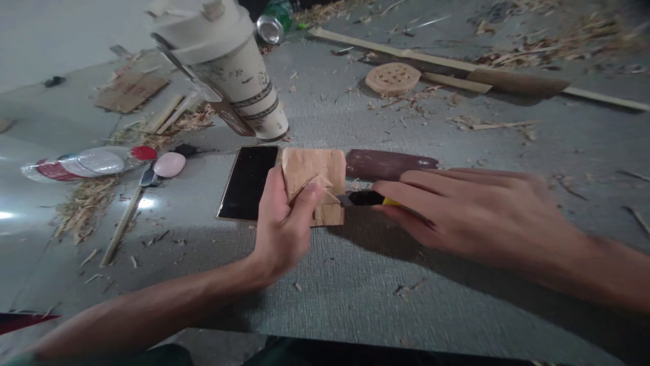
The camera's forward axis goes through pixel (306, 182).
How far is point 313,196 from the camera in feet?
0.527

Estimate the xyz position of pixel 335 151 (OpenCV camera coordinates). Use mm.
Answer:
(31, -44, 171)

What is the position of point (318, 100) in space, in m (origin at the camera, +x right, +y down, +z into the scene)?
(0.022, -0.208, 0.305)

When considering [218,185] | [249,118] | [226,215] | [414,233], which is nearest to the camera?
[414,233]

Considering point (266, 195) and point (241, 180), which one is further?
point (241, 180)

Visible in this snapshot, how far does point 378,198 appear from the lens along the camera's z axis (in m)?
0.167

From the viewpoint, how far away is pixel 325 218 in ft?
0.602

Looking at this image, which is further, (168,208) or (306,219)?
(168,208)

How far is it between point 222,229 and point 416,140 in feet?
1.124

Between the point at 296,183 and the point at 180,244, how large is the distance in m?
0.233

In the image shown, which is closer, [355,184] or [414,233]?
[414,233]

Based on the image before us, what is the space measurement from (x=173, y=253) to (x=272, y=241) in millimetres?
208

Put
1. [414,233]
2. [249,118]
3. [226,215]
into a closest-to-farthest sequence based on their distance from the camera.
[414,233], [249,118], [226,215]

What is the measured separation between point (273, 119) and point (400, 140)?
0.198m

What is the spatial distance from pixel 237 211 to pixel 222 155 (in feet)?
0.481

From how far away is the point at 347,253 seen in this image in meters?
0.198

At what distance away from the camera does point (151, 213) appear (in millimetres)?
279

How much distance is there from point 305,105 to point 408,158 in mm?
227

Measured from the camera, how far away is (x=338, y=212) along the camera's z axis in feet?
0.607

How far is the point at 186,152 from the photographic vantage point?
12.27 inches

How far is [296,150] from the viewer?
16.2cm

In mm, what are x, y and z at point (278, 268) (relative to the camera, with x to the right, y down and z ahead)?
(-26, 105, 148)

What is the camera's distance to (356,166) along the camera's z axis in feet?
0.744
